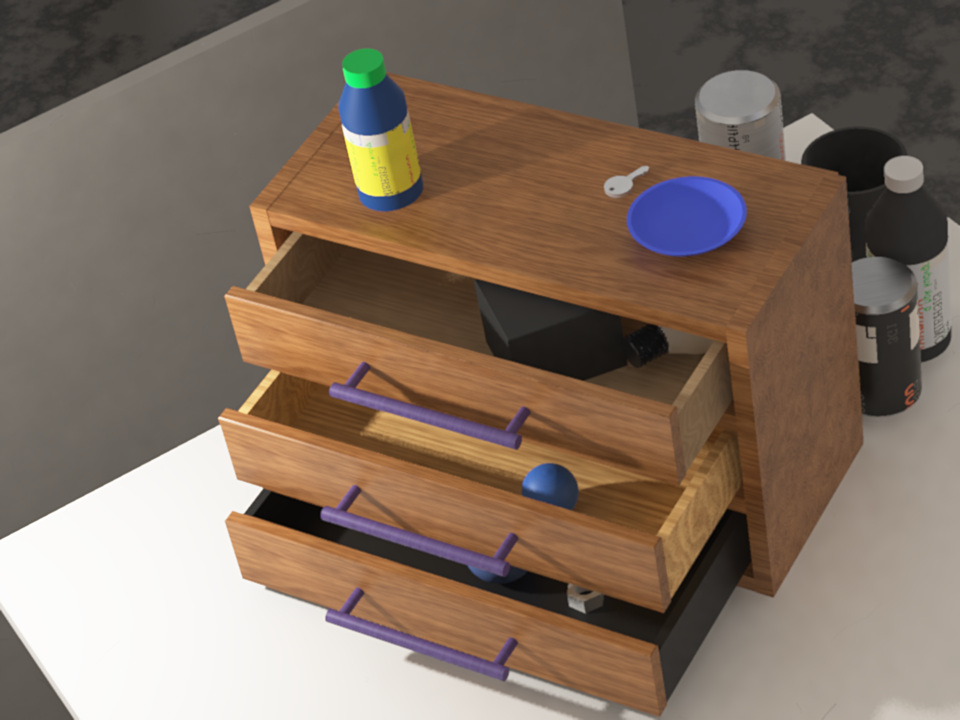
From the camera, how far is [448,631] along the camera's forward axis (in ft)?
6.465

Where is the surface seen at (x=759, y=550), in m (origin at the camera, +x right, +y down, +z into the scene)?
(0.210, 0.143, 1.965)

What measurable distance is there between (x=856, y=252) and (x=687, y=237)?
0.390 metres

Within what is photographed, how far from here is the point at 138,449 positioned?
2669 millimetres

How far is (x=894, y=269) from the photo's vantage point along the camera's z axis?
206.2 cm

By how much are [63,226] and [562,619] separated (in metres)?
0.790

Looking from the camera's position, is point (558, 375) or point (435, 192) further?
point (435, 192)

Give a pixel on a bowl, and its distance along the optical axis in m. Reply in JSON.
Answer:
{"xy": [686, 216], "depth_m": 1.900}

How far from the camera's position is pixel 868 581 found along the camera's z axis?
1.994 m

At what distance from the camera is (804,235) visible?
1.871m

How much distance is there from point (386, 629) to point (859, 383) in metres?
0.422

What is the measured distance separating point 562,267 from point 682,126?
1675mm

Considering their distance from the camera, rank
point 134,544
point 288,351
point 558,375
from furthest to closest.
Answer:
1. point 134,544
2. point 288,351
3. point 558,375

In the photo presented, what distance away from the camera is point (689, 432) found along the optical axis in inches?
71.99

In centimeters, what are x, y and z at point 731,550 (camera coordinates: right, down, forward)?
(18.9, 14.3, 196.1)

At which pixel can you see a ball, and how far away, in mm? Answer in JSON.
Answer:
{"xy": [551, 485], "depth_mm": 1915}

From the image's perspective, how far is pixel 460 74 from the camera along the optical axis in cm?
262.7

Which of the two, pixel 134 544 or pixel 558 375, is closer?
pixel 558 375

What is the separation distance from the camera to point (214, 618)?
206.6 cm
